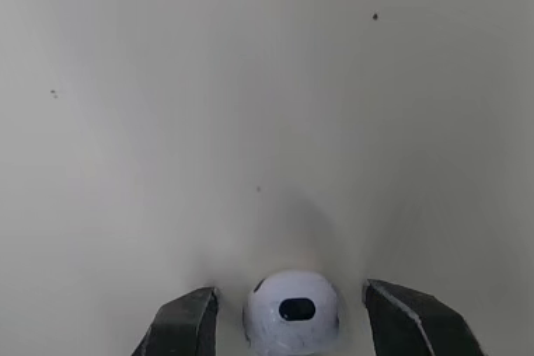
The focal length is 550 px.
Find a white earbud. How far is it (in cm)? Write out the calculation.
Pixel: (292, 318)
Edge pixels: (250, 344), (332, 344)
Apparent size = 332 - 250 = 82 px
Real size ≈ 1.5 cm
Distance = focal length · real size / apparent size = 550 · 1.5 / 82 = 10.1 cm
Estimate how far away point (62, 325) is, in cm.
10.4
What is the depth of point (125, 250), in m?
0.100
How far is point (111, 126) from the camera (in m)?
0.091
